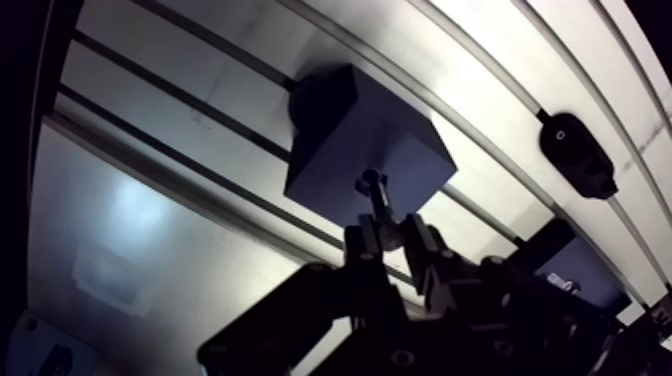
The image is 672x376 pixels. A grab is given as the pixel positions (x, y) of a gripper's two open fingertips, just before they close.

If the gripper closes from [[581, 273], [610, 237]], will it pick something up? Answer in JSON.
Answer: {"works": true}

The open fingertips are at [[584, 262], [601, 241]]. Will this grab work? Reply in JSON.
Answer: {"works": true}

